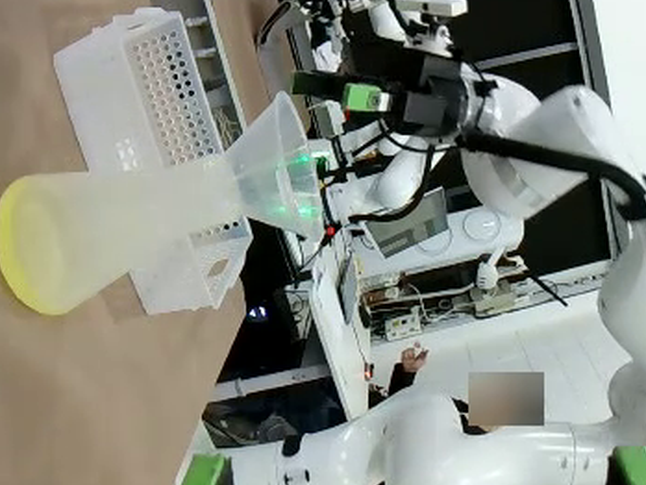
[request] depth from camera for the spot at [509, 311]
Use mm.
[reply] 4961 millimetres
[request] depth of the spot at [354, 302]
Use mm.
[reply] 2599 millimetres
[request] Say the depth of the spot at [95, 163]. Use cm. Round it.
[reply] 60 centimetres
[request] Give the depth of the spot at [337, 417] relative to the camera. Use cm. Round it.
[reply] 252 centimetres
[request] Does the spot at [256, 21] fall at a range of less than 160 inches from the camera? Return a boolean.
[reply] true
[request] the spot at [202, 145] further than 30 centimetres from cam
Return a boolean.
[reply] true
